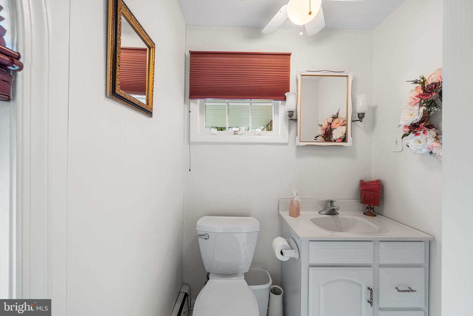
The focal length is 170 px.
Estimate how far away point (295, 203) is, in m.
1.300
